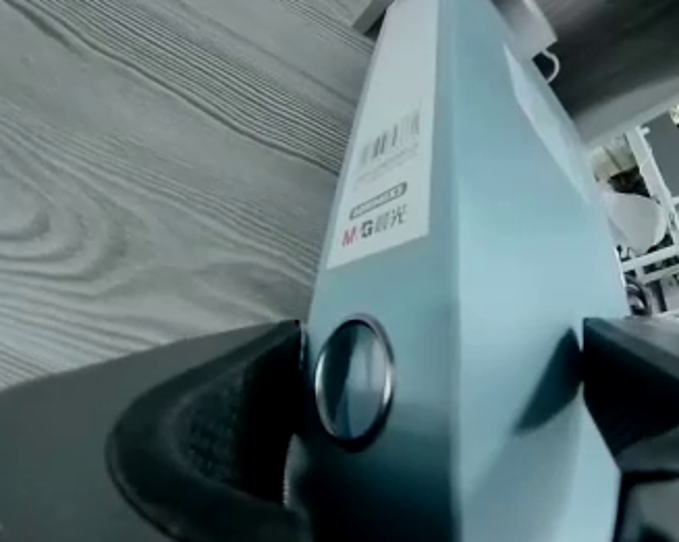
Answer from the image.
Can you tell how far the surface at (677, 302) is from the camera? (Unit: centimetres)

139.4cm

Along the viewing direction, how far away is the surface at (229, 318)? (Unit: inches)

5.0in

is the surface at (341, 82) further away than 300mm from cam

no

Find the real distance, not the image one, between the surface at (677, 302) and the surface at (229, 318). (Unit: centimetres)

260.6cm

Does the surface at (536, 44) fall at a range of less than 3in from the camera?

no

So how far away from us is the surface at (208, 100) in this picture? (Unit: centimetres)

13.8cm

